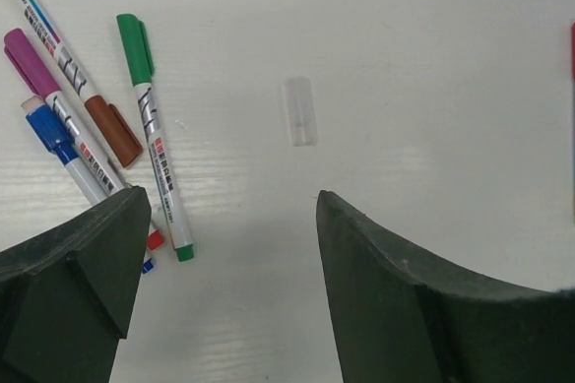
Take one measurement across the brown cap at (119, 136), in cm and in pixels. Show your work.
Actual span ≈ 4.1 cm
Edge pixels: (94, 96), (134, 160)
Span in pixels = √((134 − 94)² + (160 − 96)²) = 75 px
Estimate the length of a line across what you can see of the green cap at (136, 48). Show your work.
Actual span ≈ 4.0 cm
Edge pixels: (128, 13), (144, 81)
Span in pixels = √((144 − 128)² + (81 − 13)²) = 70 px
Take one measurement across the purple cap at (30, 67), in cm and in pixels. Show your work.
Actual span ≈ 4.0 cm
Edge pixels: (7, 33), (49, 93)
Span in pixels = √((49 − 7)² + (93 − 33)²) = 73 px
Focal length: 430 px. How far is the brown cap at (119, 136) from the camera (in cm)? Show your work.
Depth = focal length × actual span / span in pixels = 430 × 4.1 / 75 = 23.5 cm
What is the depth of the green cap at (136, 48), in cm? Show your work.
Depth = focal length × actual span / span in pixels = 430 × 4.0 / 70 = 24.6 cm
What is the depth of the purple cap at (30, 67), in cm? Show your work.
Depth = focal length × actual span / span in pixels = 430 × 4.0 / 73 = 23.6 cm
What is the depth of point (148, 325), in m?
0.226
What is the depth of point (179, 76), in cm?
24.9
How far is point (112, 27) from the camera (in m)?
0.248
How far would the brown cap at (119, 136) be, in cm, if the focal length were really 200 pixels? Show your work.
Depth = focal length × actual span / span in pixels = 200 × 4.1 / 75 = 10.9 cm
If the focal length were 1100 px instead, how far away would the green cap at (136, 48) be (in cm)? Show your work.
Depth = focal length × actual span / span in pixels = 1100 × 4.0 / 70 = 62.9 cm
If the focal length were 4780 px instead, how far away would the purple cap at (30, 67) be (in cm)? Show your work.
Depth = focal length × actual span / span in pixels = 4780 × 4.0 / 73 = 261.9 cm
